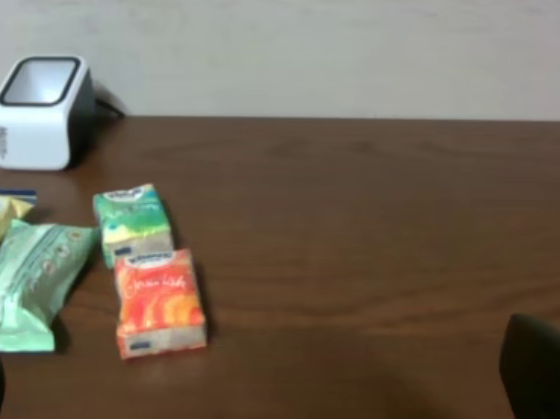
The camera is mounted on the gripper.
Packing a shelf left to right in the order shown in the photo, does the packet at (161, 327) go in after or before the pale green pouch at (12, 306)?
after
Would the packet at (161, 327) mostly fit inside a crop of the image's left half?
yes
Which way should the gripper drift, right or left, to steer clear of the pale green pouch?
right
